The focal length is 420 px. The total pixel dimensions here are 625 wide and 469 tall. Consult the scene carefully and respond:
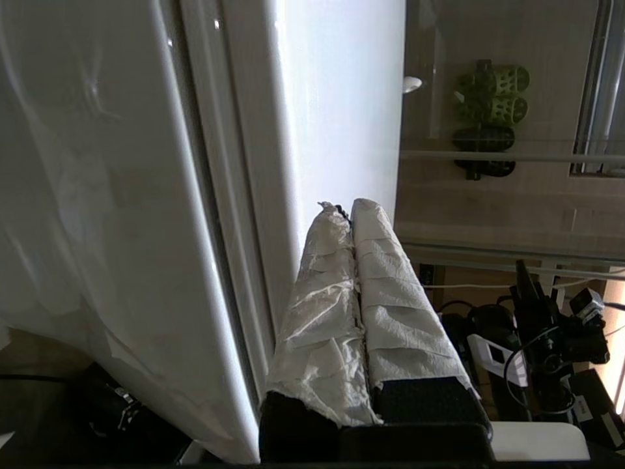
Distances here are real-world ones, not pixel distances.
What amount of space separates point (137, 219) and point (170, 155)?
0.146ft

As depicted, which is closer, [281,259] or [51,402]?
[281,259]

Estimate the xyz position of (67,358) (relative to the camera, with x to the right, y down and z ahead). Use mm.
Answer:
(-365, 185, 615)

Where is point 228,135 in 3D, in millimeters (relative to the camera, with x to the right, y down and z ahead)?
(-32, -39, 164)

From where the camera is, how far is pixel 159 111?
0.162 meters

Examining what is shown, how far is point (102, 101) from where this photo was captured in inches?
6.66

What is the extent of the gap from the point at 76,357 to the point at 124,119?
59.1 cm

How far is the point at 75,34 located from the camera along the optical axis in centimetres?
15.9

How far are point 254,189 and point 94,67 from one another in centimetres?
7.8

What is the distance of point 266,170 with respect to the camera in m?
0.173

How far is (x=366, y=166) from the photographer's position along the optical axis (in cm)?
35.4

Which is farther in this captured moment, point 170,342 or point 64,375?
point 64,375

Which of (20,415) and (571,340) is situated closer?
(20,415)

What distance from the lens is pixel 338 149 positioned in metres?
0.259

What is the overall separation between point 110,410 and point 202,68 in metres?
0.508

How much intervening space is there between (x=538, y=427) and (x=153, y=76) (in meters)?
0.534

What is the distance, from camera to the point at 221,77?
0.506 ft

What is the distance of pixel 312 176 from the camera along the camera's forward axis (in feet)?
0.670

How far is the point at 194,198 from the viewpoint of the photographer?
0.178 meters

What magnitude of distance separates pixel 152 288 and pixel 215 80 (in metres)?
0.118

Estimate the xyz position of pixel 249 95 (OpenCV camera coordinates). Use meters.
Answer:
(-0.024, -0.053, 0.160)

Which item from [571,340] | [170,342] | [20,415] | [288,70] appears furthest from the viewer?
[571,340]

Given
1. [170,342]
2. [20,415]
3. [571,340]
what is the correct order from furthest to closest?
[571,340] > [20,415] > [170,342]
